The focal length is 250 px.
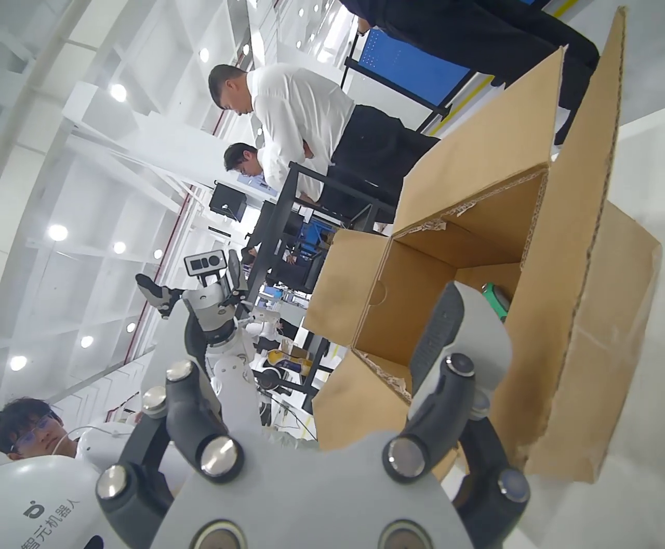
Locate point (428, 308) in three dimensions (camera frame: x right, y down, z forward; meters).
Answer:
(0.196, 0.072, 0.483)

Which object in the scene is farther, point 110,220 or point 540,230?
point 110,220

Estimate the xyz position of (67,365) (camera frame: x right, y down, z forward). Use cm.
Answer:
(-421.3, 150.1, 381.6)

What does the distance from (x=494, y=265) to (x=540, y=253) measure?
257mm

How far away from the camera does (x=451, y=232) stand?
350 millimetres

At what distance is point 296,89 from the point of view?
96.6 centimetres

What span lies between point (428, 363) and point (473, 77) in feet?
9.468

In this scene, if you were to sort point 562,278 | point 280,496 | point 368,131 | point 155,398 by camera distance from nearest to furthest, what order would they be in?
point 280,496, point 155,398, point 562,278, point 368,131

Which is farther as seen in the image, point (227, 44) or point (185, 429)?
point (227, 44)

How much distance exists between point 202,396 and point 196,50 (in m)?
5.817

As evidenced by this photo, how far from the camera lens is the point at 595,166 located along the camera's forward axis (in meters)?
0.149

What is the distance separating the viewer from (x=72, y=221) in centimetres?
337.2

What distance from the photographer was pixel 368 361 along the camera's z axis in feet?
1.261

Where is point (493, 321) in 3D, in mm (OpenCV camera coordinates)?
(54, 16, 80)

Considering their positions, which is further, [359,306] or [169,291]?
[359,306]

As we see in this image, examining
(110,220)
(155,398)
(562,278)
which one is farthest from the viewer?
(110,220)

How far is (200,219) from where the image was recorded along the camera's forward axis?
5.229 meters

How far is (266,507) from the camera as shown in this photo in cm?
5.0

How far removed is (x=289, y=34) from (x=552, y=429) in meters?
6.377

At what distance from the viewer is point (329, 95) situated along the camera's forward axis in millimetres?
994

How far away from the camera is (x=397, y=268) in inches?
18.72

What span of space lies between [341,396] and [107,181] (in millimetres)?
5031

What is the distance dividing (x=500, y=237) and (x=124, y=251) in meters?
5.626
